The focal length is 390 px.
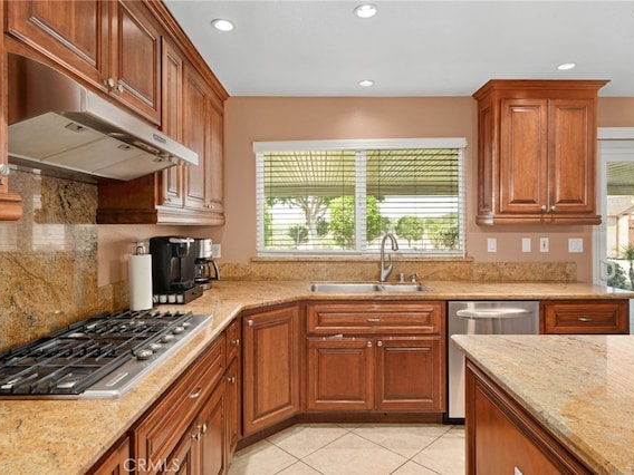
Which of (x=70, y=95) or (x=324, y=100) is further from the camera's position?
(x=324, y=100)

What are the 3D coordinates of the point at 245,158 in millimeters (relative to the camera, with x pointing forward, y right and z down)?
(3361, -621, -677)

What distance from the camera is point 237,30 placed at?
2.23 m

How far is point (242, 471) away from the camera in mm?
2234

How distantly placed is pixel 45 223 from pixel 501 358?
1.90 metres

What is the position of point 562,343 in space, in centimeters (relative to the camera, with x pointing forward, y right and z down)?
(151, 93, 40)

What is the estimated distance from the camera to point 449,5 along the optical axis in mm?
2006

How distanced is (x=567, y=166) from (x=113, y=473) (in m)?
3.37

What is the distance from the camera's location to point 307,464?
2302mm

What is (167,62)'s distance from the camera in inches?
82.6

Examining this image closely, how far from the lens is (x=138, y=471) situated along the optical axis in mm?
1055

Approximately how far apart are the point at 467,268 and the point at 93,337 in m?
2.82

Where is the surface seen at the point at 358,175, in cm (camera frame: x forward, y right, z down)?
(339, 36, -53)

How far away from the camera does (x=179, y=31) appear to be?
2155 millimetres

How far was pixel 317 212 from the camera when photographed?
3423mm

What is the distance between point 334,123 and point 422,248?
4.31 feet

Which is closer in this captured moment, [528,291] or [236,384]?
[236,384]

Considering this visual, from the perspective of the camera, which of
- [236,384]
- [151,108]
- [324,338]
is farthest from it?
[324,338]

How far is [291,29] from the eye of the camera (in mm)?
2226

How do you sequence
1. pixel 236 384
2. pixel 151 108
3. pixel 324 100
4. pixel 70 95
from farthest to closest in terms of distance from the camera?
pixel 324 100, pixel 236 384, pixel 151 108, pixel 70 95

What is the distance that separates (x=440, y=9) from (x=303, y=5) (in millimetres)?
710

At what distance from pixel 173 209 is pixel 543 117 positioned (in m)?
2.77

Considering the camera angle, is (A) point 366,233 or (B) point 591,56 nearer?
(B) point 591,56
